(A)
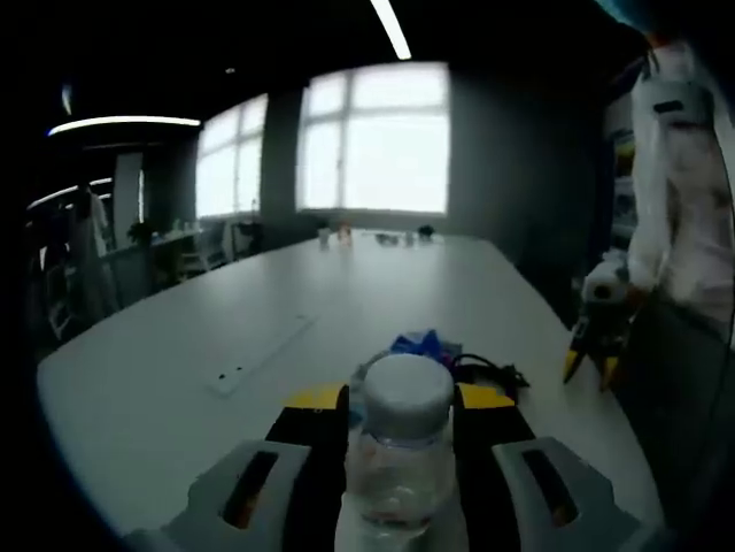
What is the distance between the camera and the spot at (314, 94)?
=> 2.19 metres
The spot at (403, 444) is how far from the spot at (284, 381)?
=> 0.29 metres
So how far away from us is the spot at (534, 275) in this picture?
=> 2.13 metres
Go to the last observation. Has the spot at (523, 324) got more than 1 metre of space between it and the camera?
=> no
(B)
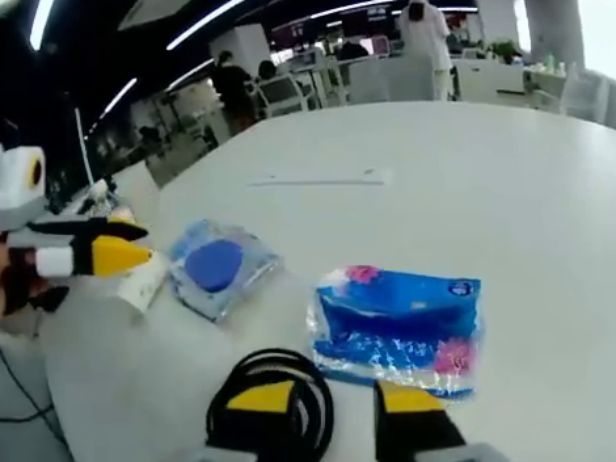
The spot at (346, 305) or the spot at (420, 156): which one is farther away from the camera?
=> the spot at (420, 156)
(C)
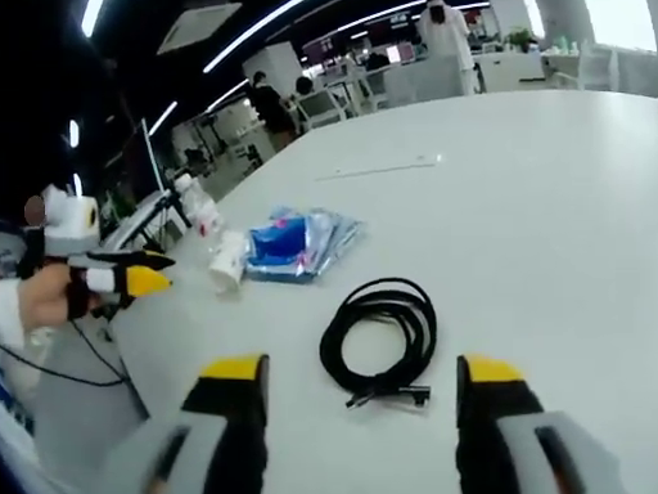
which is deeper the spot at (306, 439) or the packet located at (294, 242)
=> the packet located at (294, 242)
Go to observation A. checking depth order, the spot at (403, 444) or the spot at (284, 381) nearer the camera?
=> the spot at (403, 444)
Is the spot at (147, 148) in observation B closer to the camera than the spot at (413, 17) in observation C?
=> no
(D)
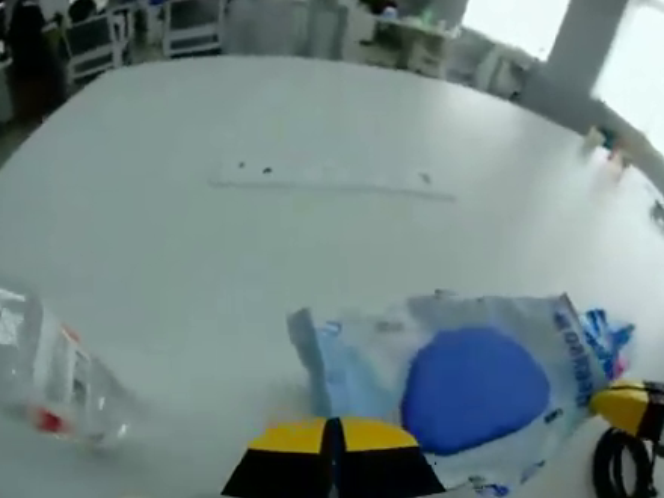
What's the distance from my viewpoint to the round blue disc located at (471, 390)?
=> 0.16 metres
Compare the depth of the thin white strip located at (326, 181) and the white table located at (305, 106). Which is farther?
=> the white table
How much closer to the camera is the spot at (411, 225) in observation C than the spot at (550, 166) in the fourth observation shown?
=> 0.23 metres
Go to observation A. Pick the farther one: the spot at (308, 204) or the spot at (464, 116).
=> the spot at (308, 204)
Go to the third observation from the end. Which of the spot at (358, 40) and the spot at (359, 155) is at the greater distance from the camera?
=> the spot at (358, 40)
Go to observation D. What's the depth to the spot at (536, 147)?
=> 0.63 metres
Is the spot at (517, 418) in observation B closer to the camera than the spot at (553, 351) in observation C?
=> yes
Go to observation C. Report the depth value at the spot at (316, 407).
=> 0.20 metres
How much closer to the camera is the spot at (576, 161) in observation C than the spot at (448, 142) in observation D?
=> 0.23 metres
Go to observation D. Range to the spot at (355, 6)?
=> 2.57 metres
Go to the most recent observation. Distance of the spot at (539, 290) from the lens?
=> 0.30 metres
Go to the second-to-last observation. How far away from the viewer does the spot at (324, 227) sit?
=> 0.36 metres
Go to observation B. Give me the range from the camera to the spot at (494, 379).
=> 0.14 metres
